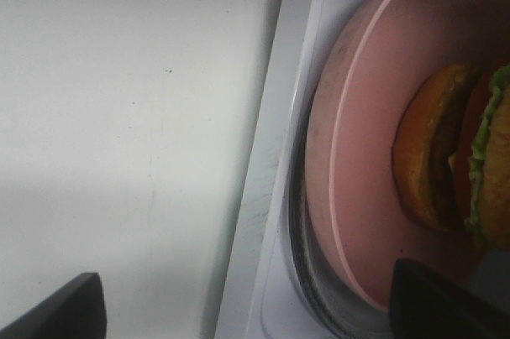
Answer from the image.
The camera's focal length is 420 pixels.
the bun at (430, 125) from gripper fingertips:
17.3 cm
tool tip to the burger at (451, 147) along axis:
11.9 cm
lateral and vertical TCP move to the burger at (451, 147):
right: 11.7 cm, up: 1.0 cm
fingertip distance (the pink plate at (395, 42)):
19.3 cm
